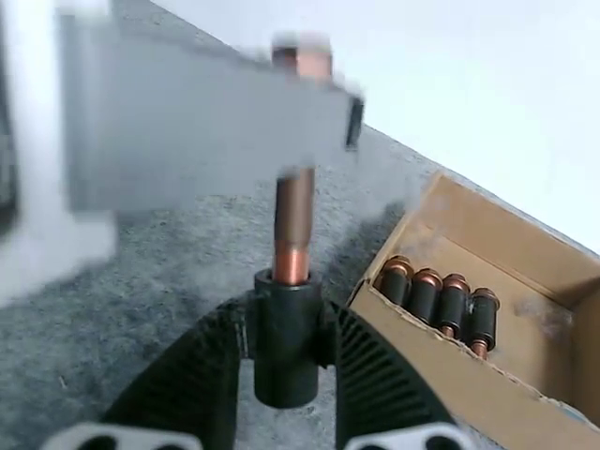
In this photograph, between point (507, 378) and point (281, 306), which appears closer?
point (281, 306)

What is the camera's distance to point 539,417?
0.194m

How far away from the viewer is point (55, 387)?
0.572ft

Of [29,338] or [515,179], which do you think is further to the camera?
[515,179]

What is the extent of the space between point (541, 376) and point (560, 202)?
21.6 centimetres

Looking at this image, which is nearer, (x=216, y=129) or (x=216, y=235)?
(x=216, y=129)

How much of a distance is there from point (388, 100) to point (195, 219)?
10.71 inches

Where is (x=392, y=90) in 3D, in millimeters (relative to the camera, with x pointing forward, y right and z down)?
(447, 87, -142)

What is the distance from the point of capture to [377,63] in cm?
44.1

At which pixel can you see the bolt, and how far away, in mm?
(295, 217), 110 mm

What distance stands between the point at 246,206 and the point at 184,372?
217mm

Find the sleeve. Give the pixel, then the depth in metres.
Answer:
(284, 347), 0.110 metres

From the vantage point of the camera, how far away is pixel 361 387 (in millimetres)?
89

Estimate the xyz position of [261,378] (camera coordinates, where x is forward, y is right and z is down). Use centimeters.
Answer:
(11.4, -1.3, 4.1)

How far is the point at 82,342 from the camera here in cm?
19.1

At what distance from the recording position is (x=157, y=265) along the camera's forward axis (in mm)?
237

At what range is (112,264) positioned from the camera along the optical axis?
0.747 feet

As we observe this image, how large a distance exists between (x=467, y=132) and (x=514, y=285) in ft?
0.568

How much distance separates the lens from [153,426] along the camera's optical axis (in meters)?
0.076
